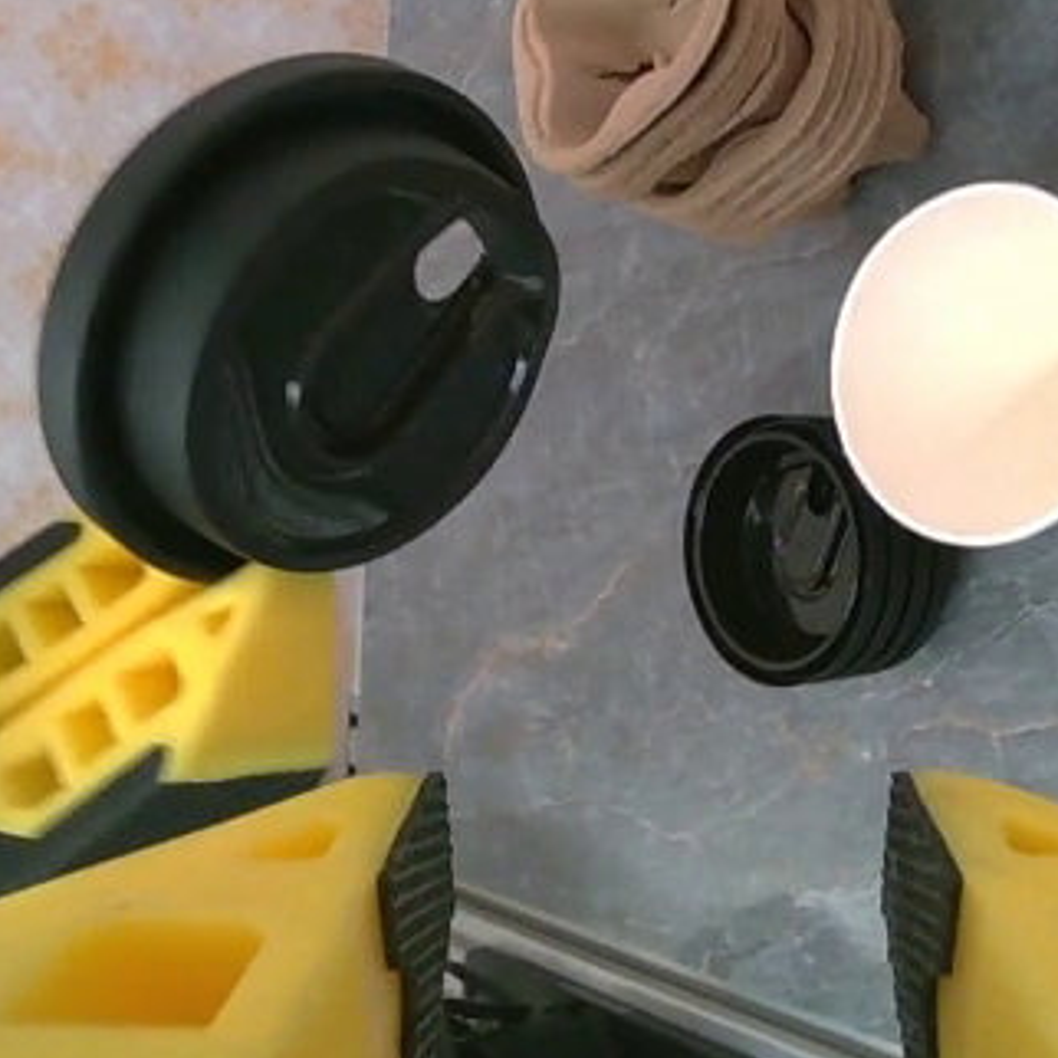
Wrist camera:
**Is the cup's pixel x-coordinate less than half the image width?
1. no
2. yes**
1

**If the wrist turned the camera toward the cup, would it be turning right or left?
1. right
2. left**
1

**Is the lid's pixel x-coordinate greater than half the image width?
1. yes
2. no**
2

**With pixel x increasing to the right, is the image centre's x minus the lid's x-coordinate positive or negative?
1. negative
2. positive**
2

